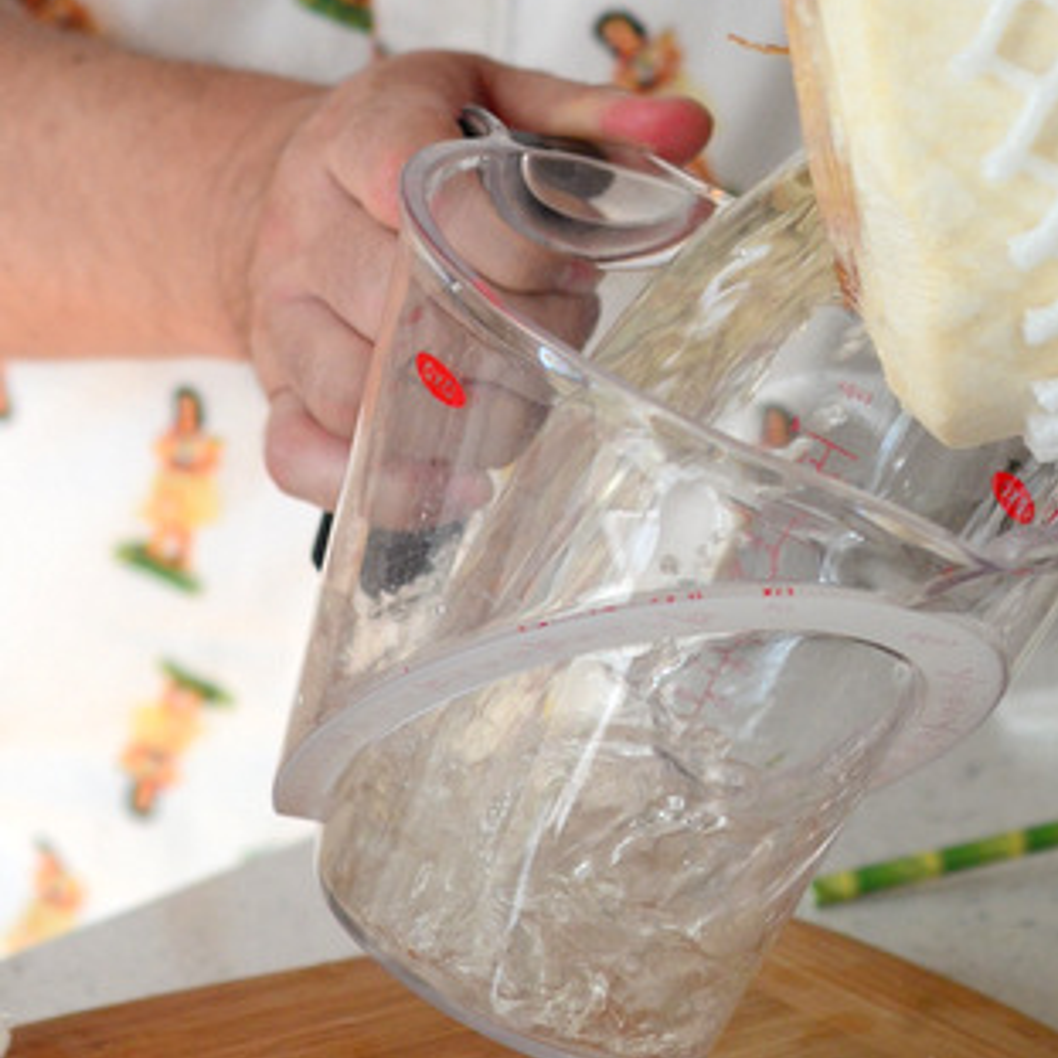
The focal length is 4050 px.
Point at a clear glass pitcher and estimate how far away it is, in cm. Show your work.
Pixel: (637, 600)
Opposite edges: (542, 1056), (787, 164)
Size in the image = sqrt((787 - 542)**2 + (1056 - 164)**2) = 925 px
Actual size ~ 15.4 cm
Depth = focal length * actual size / size in the image = 4050 * 15.4 / 925 = 67.4 cm
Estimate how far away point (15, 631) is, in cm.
100.8
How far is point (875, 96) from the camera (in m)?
0.614
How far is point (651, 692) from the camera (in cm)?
65.5
